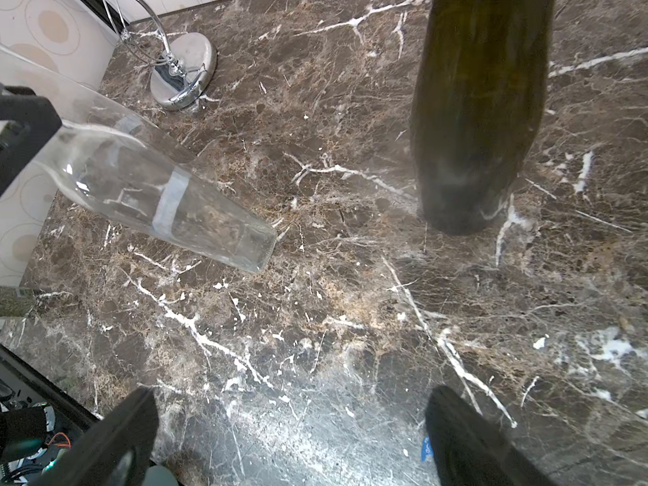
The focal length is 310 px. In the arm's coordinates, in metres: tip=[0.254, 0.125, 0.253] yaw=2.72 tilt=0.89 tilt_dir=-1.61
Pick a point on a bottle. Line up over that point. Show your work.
Bottle: pixel (477, 102)
Where the gripper would land: (398, 365)
Error right in the picture ≈ 0.074 m
Error up in the picture ≈ 0.119 m
Picture right, in the arm's axes = (cos(yaw), sin(yaw)) = (cos(2.72), sin(2.72)) = (-0.912, 0.409)
Picture up, in the arm's axes = (-sin(yaw), cos(yaw)) = (-0.409, -0.912)
Move = error right * picture right + error up * picture up = 0.074 * (-0.912, 0.409) + 0.119 * (-0.409, -0.912) = (-0.116, -0.078) m
Target = tip + move = (0.254, 0.125) + (-0.116, -0.078) = (0.138, 0.047) m
Length of the move = sqrt((-0.116)^2 + (-0.078)^2) = 0.140 m
Lined up already (within 0.02 m)? 0.140 >= 0.02, so no
